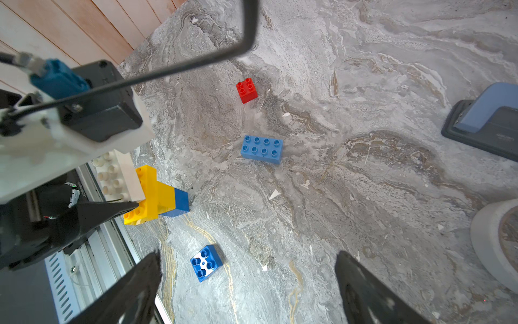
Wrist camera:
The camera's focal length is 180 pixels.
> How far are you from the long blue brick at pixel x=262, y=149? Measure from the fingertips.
About 0.206 metres straight-line.
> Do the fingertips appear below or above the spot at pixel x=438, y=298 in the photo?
The fingertips appear above the spot at pixel x=438, y=298 in the photo.
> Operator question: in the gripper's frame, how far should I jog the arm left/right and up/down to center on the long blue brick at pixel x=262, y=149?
You'd move 0.018 metres right and 0.027 metres down.
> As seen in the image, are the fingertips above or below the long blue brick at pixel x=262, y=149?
In the image, the fingertips are below the long blue brick at pixel x=262, y=149.
